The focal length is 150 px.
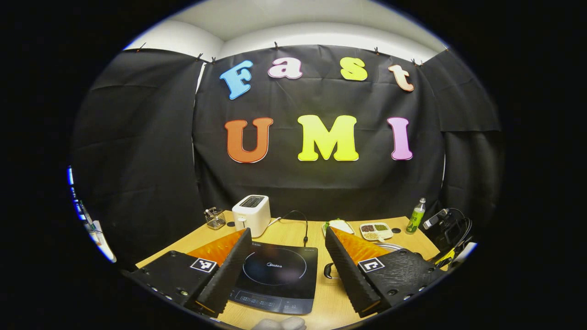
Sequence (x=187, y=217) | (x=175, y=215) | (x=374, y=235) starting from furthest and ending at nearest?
1. (x=187, y=217)
2. (x=175, y=215)
3. (x=374, y=235)

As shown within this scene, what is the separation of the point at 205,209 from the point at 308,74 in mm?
1235

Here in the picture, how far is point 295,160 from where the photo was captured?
0.813 m

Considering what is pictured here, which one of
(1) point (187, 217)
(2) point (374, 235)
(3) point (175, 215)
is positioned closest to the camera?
(2) point (374, 235)

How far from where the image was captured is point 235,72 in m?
0.775

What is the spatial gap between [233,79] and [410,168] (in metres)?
1.334

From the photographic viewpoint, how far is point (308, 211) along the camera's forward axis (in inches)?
31.91

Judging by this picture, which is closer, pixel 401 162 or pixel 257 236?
pixel 257 236

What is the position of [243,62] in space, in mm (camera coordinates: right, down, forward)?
(-355, -873, 764)

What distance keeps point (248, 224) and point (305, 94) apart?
835 mm

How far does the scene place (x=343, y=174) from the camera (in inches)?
30.48

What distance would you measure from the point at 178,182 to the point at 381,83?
57.68 inches

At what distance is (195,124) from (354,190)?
1120 millimetres

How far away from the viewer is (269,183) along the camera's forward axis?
0.832 metres

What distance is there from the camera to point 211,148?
82.5 centimetres

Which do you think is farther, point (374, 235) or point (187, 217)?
point (187, 217)

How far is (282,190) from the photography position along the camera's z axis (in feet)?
2.696

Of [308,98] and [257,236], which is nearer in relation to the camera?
[257,236]

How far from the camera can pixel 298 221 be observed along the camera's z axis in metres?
0.731

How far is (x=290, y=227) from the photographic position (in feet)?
2.215

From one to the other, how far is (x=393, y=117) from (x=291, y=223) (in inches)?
35.81

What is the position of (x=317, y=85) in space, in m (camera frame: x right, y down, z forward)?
(0.151, -0.562, 0.749)

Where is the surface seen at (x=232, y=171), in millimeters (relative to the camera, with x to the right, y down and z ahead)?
(-364, 29, 839)
